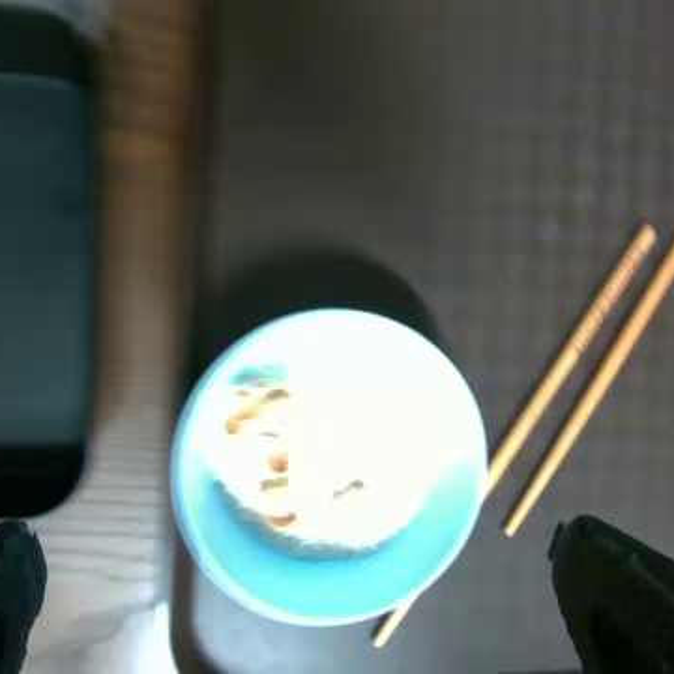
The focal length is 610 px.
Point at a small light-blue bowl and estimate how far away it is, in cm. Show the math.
Pixel: (302, 590)
Edges: (329, 309), (329, 624)
Span in pixels = 624 - 309 = 315 px
Actual span ~ 12.1 cm
Depth = focal length * actual span / span in pixels = 610 * 12.1 / 315 = 23.4 cm
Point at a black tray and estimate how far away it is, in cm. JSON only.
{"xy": [452, 141], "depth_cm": 28.6}
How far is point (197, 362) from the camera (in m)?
0.266
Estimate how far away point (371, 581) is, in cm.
25.0
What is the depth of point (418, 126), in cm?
28.3
